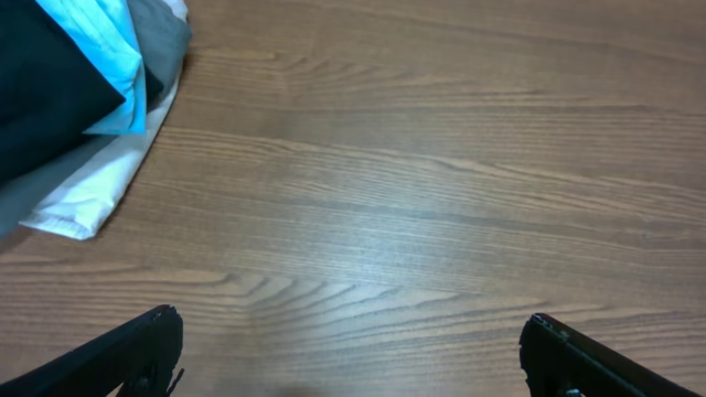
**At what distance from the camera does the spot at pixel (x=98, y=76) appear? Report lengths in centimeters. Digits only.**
28.8

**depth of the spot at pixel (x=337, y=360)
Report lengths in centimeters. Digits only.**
36.6

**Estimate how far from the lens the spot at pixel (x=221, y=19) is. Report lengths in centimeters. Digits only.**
46.9

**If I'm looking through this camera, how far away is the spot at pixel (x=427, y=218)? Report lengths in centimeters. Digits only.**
42.1

